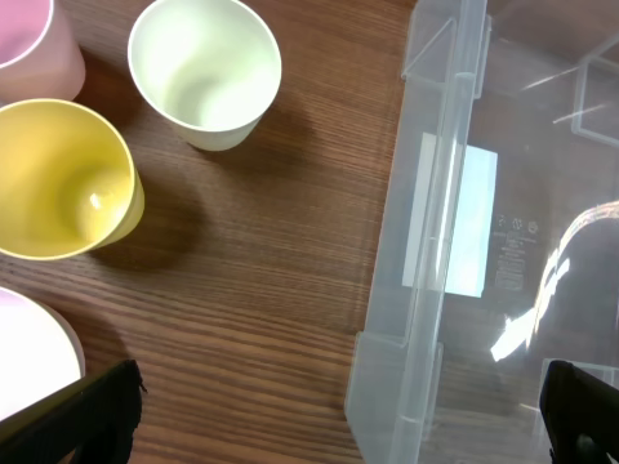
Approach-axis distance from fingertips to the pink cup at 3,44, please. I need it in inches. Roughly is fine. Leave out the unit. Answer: 9
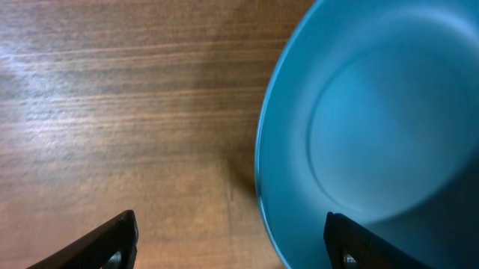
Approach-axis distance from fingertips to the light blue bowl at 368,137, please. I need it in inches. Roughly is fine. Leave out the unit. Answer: 3
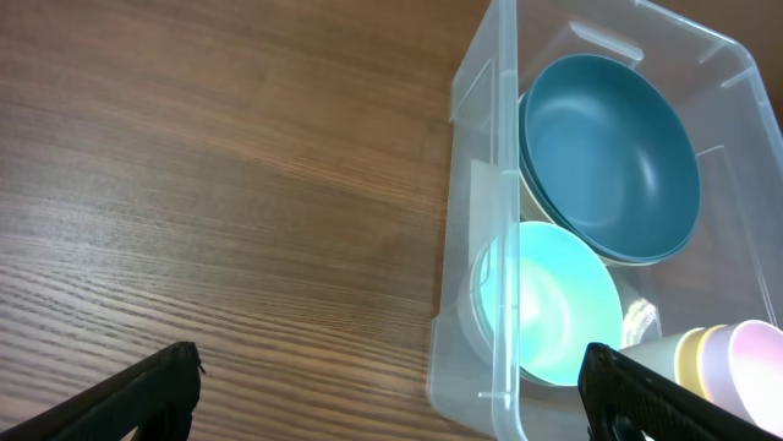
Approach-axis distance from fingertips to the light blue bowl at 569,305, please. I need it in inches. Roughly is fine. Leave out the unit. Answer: 8
